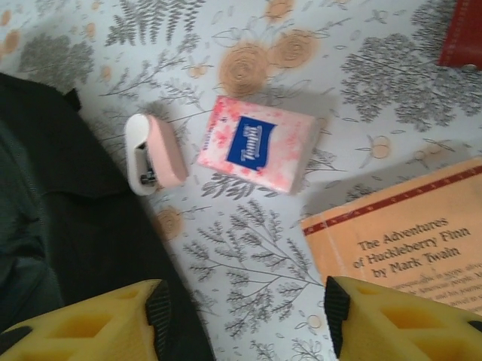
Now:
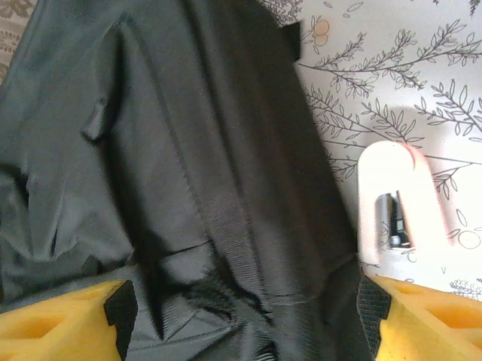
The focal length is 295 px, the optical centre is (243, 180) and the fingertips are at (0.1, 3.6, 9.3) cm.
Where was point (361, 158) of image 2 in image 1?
[127, 128]
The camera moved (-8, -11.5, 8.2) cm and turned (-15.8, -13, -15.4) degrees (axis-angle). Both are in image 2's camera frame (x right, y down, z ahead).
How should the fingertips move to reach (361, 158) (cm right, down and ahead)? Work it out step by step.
Same point in image 1: (127, 128)
Lens distortion: small
Without the rotation = (127, 128) rotated by (15.8, 13, 15.4) degrees = (220, 21)
Disparity in x = 220 - 361 = -141 px
Pixels from centre = 220 - 243 = -23 px
Depth = (focal length · move right - pixels from centre · move ahead) / disparity = (295 · (-8) - (-23) · 8.2) / (-141) = (-2360 - (-188.6)) / (-141) = -2171.4 / (-141) = 15.4 cm
Right of the camera = (x - centre x) · depth / focal length = (361 - 243) · 15.4 / 295 = 6.2 cm
Down from the camera = (y - centre y) · depth / focal length = (158 - 180) · 15.4 / 295 = -1.1 cm
Offset = (right, down, depth) - fingertips = (6.2, -1.1, 15.4) - (0.1, 3.6, 9.3) = (6.1, -4.7, 6.1) cm
Between the fingers? no
